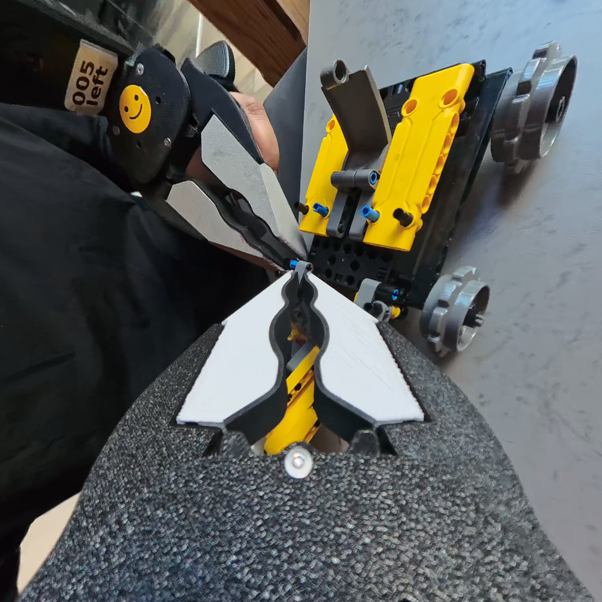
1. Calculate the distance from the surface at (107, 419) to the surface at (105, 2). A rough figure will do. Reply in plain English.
419 centimeters or so.
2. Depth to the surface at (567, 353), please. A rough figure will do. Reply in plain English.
Roughly 10 centimeters from the viewpoint.
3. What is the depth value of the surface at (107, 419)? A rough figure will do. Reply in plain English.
Its depth is about 22 centimeters.
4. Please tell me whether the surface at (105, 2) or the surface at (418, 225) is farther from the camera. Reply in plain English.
Farther: the surface at (105, 2)
